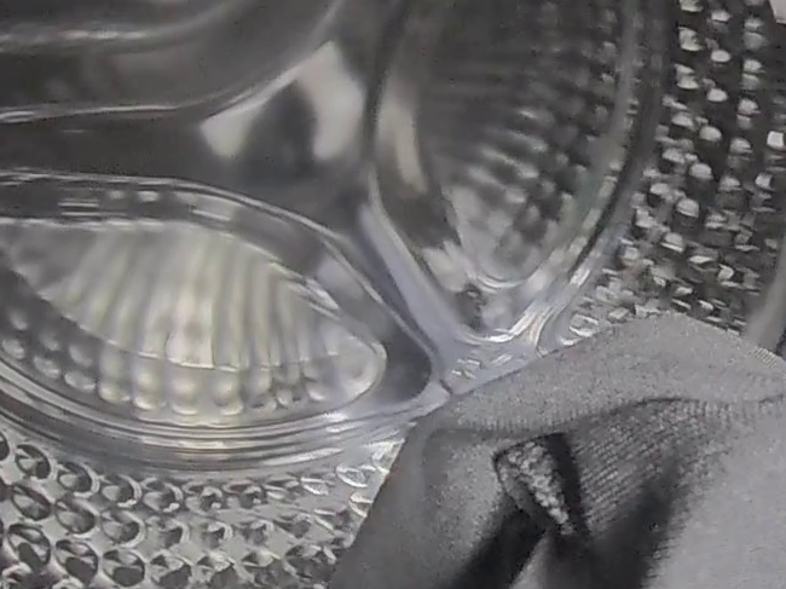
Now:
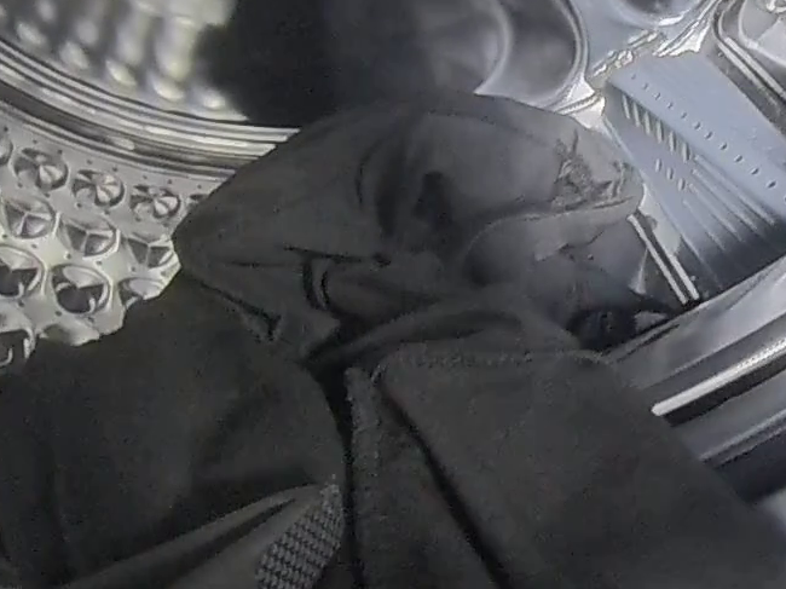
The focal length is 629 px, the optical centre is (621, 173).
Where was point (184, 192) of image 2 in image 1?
[142, 485]
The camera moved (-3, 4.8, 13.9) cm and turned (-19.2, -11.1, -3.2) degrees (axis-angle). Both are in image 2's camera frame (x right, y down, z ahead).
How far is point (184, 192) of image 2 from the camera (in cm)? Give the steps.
In image 1: (142, 485)
Lens distortion: too large to triangulate
Depth ~ 24.7 cm
